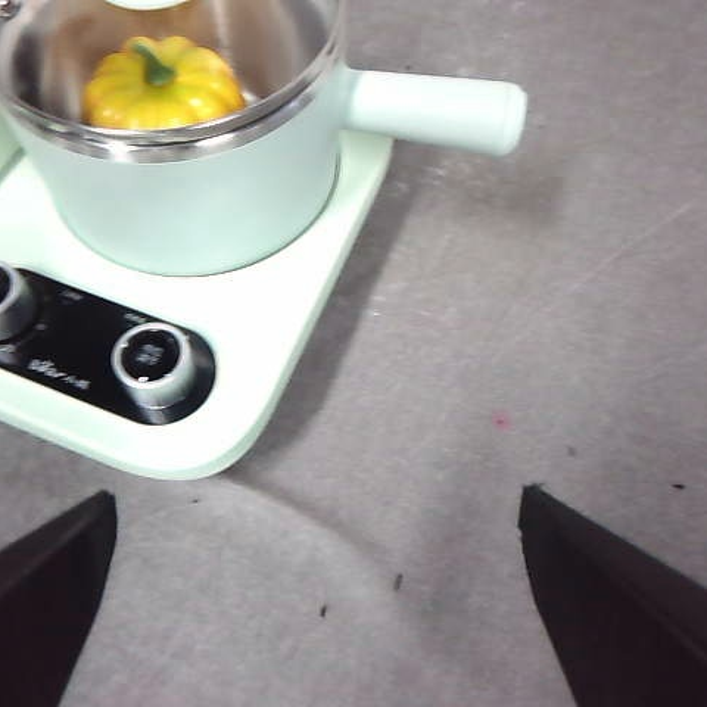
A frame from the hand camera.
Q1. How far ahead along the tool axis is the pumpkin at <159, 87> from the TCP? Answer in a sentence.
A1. Projected onto the approach axis, the distance from the fingertips to the pumpkin at <159, 87> comes to 24 cm.

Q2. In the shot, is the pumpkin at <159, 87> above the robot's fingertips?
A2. Yes.

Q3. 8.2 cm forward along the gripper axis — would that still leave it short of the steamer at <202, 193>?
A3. yes

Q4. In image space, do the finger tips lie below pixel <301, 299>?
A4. Yes.

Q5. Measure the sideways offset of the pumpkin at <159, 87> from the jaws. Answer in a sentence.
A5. Centering the tool tip on the pumpkin at <159, 87> calls for a sideways translation of 7 cm left.

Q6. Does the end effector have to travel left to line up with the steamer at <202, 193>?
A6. yes

